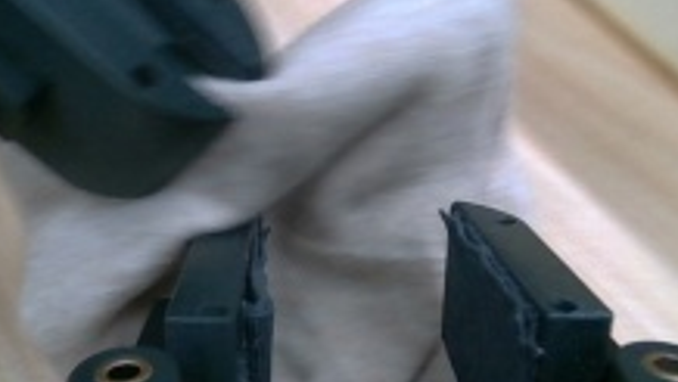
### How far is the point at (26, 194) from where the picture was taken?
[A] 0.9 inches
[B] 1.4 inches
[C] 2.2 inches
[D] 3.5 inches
[D]

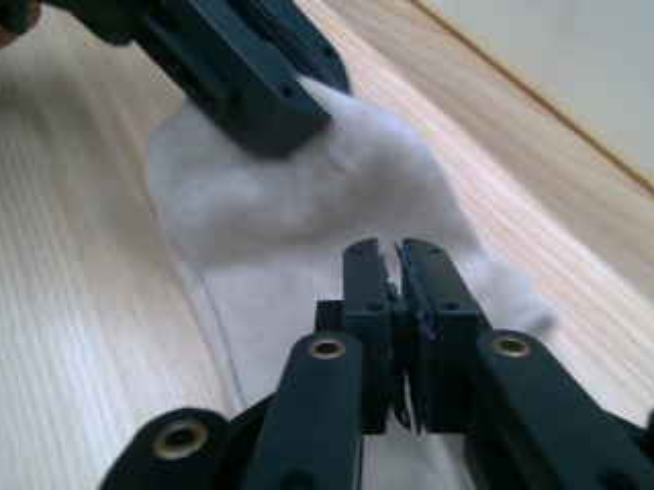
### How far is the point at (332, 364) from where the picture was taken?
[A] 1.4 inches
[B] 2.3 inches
[B]

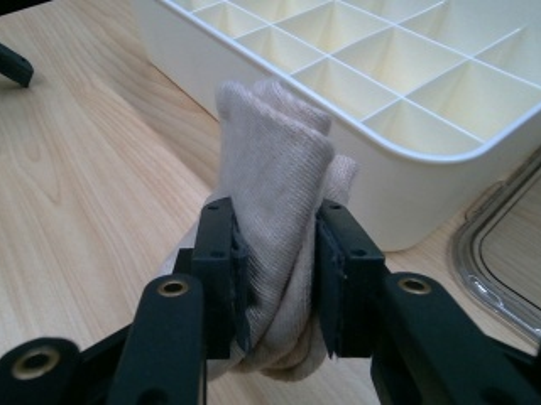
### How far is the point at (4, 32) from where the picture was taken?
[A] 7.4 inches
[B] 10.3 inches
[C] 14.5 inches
[C]

